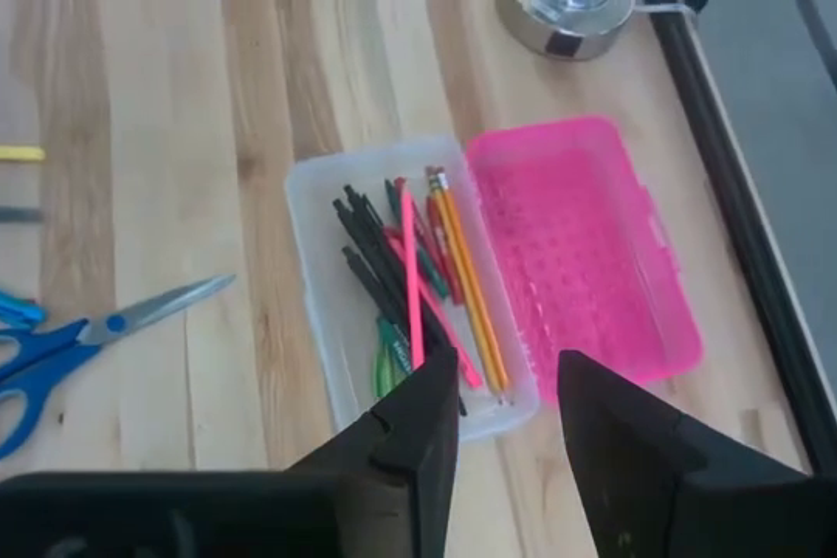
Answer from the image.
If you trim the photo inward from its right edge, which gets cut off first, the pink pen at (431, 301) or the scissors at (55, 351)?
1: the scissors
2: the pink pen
2: the pink pen
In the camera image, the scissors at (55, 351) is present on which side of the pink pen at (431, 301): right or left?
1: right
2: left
2: left
